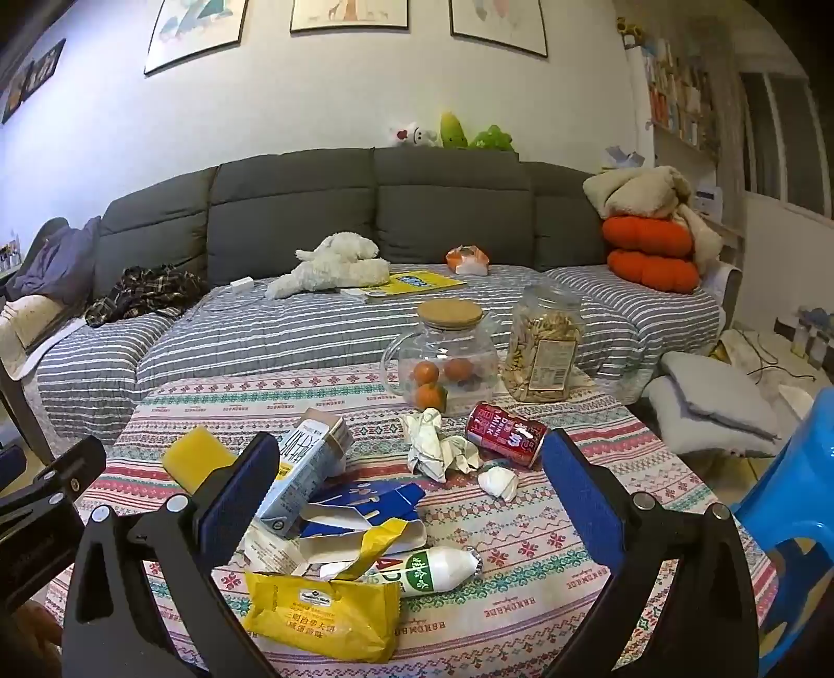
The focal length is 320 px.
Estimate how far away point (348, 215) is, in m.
0.947
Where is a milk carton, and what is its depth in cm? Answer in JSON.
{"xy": [307, 459], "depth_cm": 24.6}
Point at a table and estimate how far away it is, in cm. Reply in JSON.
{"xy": [530, 556], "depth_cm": 21.5}
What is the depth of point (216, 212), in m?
0.874
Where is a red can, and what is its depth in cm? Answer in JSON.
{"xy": [503, 436], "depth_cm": 31.2}
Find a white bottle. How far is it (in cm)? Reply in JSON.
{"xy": [432, 569], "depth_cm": 18.2}
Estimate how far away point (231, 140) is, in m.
0.923
